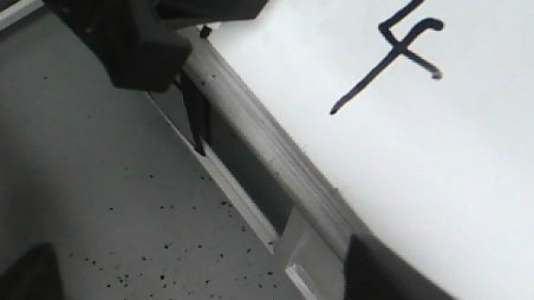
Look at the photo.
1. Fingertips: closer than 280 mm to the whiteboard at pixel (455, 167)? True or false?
True
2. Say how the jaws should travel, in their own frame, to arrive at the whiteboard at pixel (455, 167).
Right by 102 mm, down by 27 mm, forward by 113 mm
